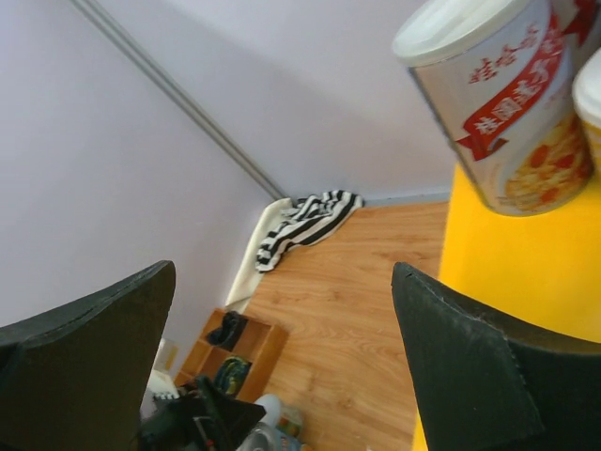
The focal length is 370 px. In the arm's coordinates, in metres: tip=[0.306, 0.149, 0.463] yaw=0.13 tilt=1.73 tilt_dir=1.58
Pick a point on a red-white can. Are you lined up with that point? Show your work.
Red-white can: at (491, 65)
Going straight down, the gripper lands at: (402, 377)
Offset right in the picture ~ 0.110 m
Offset up in the picture ~ 0.058 m
Picture right, in the arm's axes = (cos(yaw), sin(yaw)) = (cos(0.13), sin(0.13)) = (0.992, 0.130)
Picture up, in the arm's axes = (-sin(yaw), cos(yaw)) = (-0.130, 0.992)
Move = offset right * picture right + offset up * picture up = 0.110 * (0.992, 0.130) + 0.058 * (-0.130, 0.992) = (0.102, 0.072) m
Goal = tip + move = (0.306, 0.149) + (0.102, 0.072) = (0.408, 0.221) m
Length of the move = sqrt(0.102**2 + 0.072**2) = 0.125 m
Lined up (within 0.02 m)? 0.125 >= 0.02, so no
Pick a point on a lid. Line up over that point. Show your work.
Lid: at (443, 28)
Going straight down, the gripper lands at: (402, 377)
Offset right in the picture ~ 0.102 m
Offset up in the picture ~ 0.071 m
Picture right, in the arm's axes = (cos(yaw), sin(yaw)) = (cos(0.13), sin(0.13)) = (0.992, 0.130)
Picture up, in the arm's axes = (-sin(yaw), cos(yaw)) = (-0.130, 0.992)
Move = offset right * picture right + offset up * picture up = 0.102 * (0.992, 0.130) + 0.071 * (-0.130, 0.992) = (0.092, 0.084) m
Goal = tip + move = (0.306, 0.149) + (0.092, 0.084) = (0.398, 0.233) m
Length of the move = sqrt(0.092**2 + 0.084**2) = 0.125 m
Lined up to begin with (within 0.02 m)? 0.125 >= 0.02, so no
